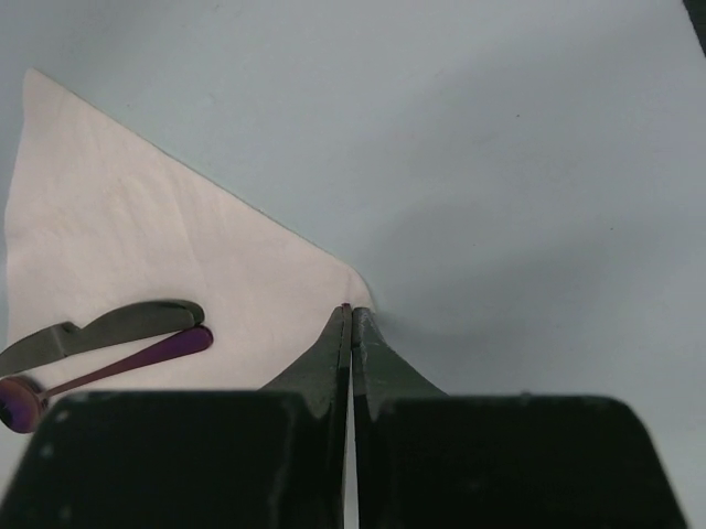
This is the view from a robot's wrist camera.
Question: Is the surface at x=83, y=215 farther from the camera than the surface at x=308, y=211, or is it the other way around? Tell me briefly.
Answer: Farther: the surface at x=83, y=215

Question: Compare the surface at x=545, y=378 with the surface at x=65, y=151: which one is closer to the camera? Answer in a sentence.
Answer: It's the surface at x=545, y=378.

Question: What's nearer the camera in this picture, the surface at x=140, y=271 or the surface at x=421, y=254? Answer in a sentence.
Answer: The surface at x=421, y=254 sits closer.

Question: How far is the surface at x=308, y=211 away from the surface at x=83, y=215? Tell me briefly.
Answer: approx 12.9 centimeters

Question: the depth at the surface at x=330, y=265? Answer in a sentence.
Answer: I'd say 15.3 centimeters.

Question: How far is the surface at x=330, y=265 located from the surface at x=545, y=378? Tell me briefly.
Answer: About 7.9 centimeters, straight-line.

